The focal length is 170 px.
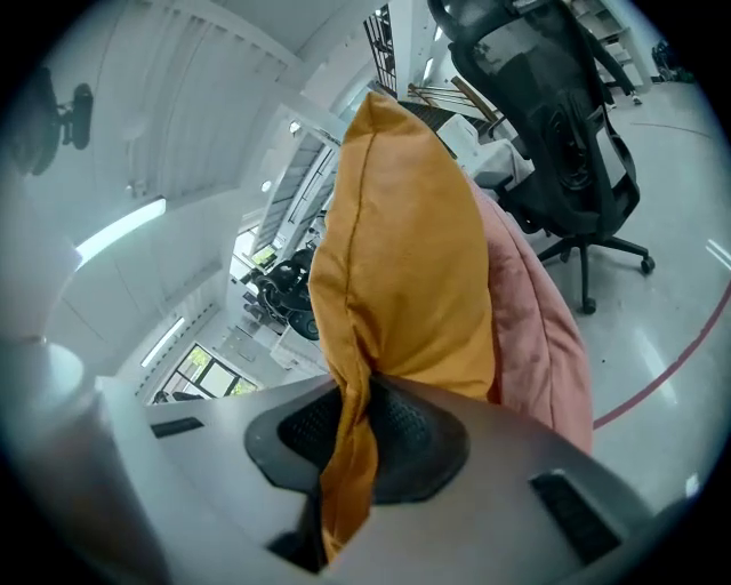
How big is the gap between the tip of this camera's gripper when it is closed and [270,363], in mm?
5275

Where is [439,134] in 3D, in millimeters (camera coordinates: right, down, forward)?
(381, -844, 722)

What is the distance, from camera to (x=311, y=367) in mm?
2125

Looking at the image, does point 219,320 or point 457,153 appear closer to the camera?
point 457,153

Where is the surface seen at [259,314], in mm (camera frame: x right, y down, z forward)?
(-3186, 753, 4558)

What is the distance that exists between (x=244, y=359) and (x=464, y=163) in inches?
215.83

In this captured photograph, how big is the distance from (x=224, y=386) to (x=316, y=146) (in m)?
5.901

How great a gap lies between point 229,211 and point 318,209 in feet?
5.484

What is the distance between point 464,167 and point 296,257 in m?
1.150

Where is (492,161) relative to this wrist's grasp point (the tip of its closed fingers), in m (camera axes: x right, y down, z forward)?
(0.606, -0.671, 0.515)

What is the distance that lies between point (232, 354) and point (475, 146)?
221.46 inches

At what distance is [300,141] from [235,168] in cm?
150.0

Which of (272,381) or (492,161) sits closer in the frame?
(492,161)

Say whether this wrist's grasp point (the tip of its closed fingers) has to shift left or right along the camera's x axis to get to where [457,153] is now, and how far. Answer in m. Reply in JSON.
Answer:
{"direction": "right", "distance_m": 0.497}

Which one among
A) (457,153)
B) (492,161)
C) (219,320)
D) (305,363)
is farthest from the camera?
(219,320)

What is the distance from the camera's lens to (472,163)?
0.715m

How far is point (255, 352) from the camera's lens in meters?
4.060

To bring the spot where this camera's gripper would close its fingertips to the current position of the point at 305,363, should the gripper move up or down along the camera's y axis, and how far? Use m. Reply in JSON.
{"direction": "down", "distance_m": 0.917}

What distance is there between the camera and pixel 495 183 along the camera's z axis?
47.8cm

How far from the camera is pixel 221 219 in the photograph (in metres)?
2.292

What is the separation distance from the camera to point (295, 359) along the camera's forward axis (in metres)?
2.029

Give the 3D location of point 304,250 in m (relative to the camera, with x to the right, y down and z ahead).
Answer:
(-0.433, -0.256, 1.108)

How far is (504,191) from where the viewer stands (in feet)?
1.665

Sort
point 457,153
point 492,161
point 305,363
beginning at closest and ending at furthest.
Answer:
point 492,161, point 457,153, point 305,363

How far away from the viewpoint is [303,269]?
109.3cm

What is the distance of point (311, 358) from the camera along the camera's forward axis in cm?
205.7
